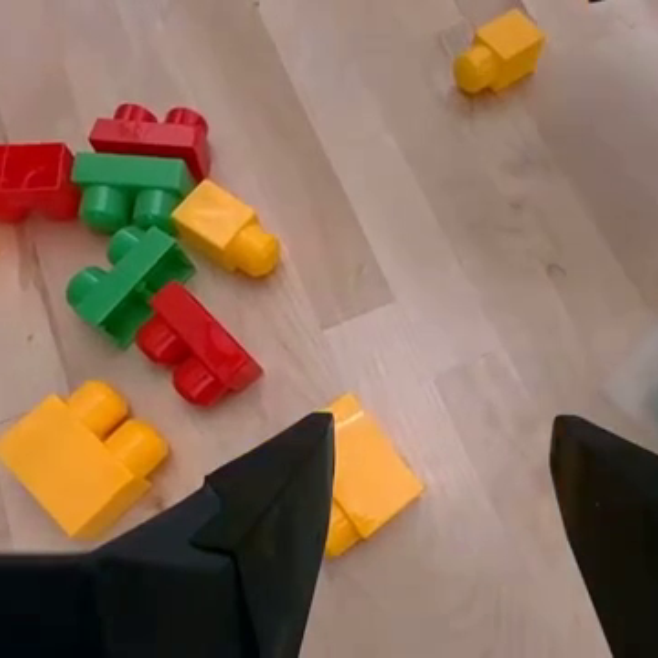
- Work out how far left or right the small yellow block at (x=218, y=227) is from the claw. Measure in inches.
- My estimate is 4.3 inches to the left.
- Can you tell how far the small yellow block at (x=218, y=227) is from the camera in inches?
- I'd say 13.0 inches.
